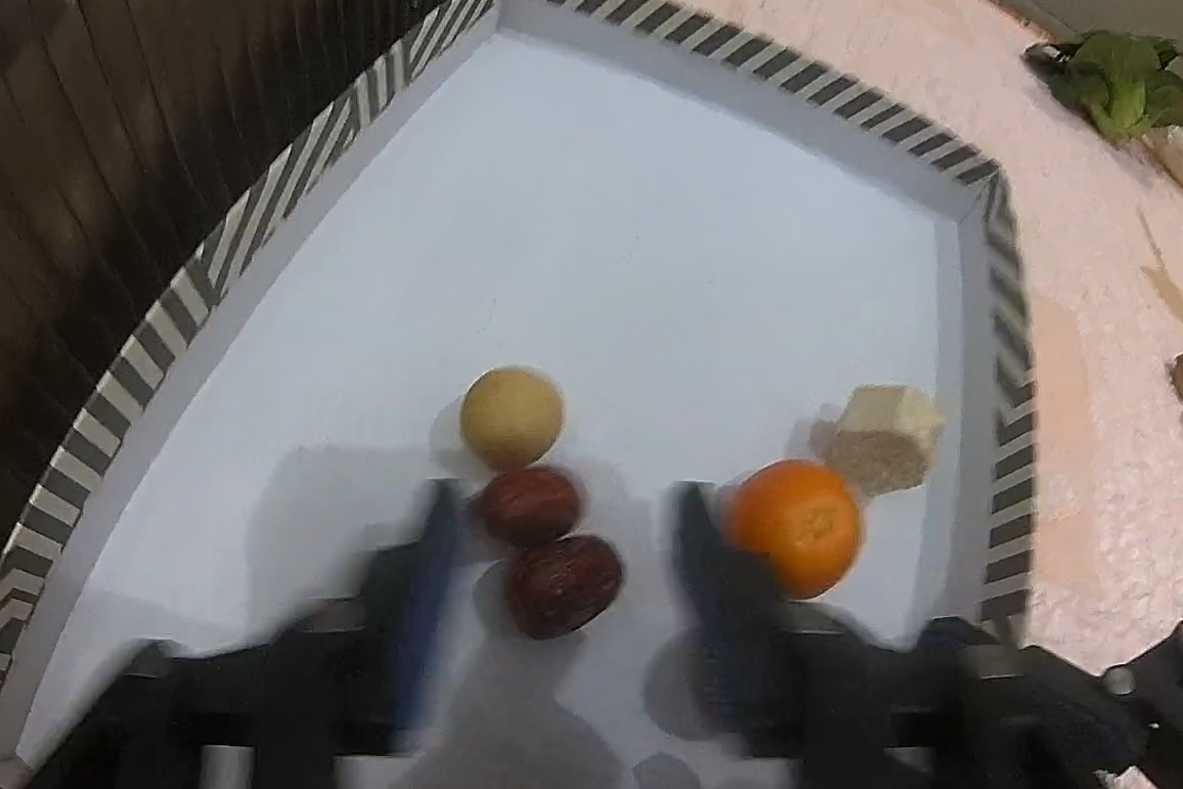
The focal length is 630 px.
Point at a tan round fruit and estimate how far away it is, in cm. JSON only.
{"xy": [513, 409], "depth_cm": 14.2}
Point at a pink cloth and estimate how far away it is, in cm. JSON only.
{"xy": [917, 27], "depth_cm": 34.9}
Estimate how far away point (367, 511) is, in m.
0.145
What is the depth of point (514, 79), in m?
0.232
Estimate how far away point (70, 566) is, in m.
0.112
